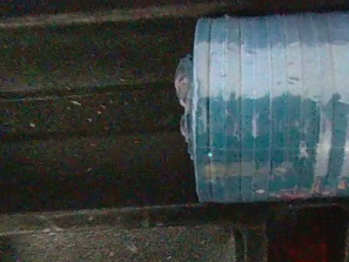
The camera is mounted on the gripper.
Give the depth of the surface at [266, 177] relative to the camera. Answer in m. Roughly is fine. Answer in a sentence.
The surface at [266, 177] lies at roughly 0.09 m from the camera.
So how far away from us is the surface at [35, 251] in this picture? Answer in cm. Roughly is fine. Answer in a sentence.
The camera is separated from the surface at [35, 251] by 13 cm.
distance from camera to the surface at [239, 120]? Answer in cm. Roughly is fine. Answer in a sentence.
The surface at [239, 120] is at a depth of 8 cm.
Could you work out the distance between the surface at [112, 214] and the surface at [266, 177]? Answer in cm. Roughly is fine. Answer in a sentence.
The real-world distance between the surface at [112, 214] and the surface at [266, 177] is approximately 4 cm.
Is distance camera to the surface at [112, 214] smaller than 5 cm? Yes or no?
no
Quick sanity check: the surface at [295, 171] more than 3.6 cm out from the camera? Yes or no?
yes
